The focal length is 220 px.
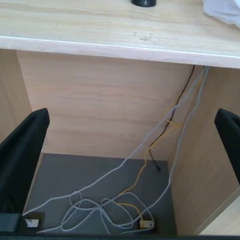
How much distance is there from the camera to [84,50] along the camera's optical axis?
283 millimetres

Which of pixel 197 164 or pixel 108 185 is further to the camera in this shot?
pixel 108 185

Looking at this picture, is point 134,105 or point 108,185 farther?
point 108,185

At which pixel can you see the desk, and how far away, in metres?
(71,30), 0.311 metres

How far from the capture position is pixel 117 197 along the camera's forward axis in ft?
3.764

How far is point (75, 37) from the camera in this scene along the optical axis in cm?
29.3

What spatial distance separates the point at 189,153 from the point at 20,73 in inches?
31.16

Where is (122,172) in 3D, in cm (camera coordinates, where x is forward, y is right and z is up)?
(124.2, 1.6, -29.4)

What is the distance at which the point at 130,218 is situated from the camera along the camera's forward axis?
1.086m

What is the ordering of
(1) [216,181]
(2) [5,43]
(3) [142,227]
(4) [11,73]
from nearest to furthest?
(2) [5,43] < (1) [216,181] < (4) [11,73] < (3) [142,227]

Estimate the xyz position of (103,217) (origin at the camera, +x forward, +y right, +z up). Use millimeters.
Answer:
(1080, -80, -478)

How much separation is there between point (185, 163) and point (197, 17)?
0.744m

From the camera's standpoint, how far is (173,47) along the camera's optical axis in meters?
0.300

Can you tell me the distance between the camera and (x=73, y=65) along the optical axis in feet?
2.917

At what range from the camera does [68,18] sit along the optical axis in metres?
0.345

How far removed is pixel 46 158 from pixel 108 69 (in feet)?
2.235

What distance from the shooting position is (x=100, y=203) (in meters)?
1.125

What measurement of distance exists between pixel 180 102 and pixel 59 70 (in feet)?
1.761
